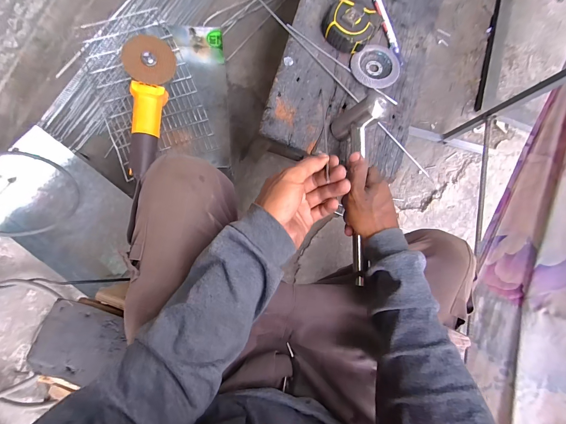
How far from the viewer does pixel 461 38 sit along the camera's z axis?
3.151 ft

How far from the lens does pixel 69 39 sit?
0.794m

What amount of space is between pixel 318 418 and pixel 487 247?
0.653 m

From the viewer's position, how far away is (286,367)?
0.382 metres

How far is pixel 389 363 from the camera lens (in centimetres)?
29.1

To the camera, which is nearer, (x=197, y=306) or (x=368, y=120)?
(x=197, y=306)

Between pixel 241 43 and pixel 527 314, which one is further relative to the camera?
pixel 241 43

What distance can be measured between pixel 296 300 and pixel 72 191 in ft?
2.051

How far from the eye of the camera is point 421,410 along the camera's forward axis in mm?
255

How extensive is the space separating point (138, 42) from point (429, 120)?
2.852 feet

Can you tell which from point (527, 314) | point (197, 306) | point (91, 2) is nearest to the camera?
point (197, 306)

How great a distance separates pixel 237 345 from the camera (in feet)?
0.915

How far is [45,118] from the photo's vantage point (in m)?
0.769

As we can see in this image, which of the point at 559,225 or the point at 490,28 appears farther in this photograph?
the point at 490,28

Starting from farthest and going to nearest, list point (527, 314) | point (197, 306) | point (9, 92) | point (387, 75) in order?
1. point (9, 92)
2. point (527, 314)
3. point (387, 75)
4. point (197, 306)

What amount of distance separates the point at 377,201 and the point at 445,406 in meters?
0.216

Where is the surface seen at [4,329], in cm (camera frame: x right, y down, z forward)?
(-71.5, 30.1, 69.7)

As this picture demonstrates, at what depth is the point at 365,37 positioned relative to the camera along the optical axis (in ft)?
1.412

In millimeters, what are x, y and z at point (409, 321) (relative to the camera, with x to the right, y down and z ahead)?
(134, 116, 288)

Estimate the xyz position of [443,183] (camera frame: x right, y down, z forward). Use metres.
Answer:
(0.541, -0.097, 0.916)

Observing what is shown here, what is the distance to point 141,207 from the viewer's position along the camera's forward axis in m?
0.352

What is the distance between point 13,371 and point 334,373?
0.848 meters

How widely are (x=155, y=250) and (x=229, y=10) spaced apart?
86.1 centimetres
